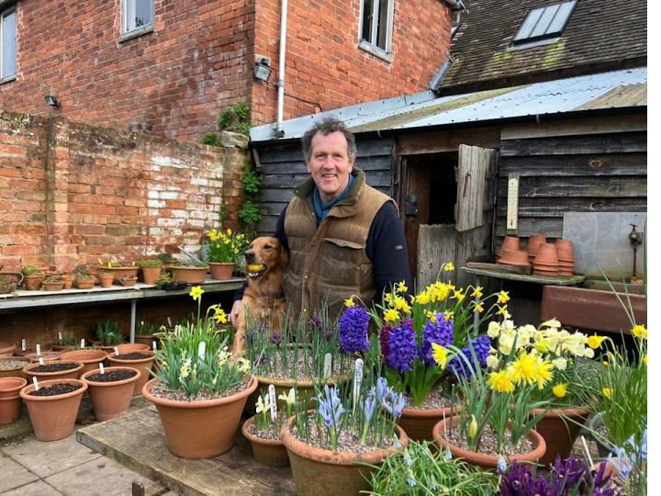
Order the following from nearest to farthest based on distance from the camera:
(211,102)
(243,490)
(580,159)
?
1. (243,490)
2. (580,159)
3. (211,102)

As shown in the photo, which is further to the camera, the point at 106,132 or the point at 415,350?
the point at 106,132

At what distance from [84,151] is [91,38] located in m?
4.79

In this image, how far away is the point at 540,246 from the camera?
4.71 meters

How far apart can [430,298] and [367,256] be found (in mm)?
869

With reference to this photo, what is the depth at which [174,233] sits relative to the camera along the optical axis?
6271mm

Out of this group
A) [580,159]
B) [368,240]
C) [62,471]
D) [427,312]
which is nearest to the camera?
[427,312]

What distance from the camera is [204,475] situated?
136cm

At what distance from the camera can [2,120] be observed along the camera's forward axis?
4747 millimetres

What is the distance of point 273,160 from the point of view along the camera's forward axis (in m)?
6.88

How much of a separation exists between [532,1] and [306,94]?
654cm

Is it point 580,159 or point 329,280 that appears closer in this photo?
point 329,280

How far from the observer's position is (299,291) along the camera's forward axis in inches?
101

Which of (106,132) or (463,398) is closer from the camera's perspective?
(463,398)

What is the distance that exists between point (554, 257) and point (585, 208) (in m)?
0.56

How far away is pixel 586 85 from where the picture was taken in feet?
20.0

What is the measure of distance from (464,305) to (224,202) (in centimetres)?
343

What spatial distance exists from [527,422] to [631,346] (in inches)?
143

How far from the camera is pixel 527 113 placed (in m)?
4.88

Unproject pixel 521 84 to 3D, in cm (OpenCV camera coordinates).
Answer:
(337, -289, 920)

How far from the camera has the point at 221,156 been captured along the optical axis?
683 cm

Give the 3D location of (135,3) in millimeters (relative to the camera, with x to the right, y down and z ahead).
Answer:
(-3236, -4057, 8479)

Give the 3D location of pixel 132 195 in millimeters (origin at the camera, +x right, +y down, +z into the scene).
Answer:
(-2237, -597, 5778)
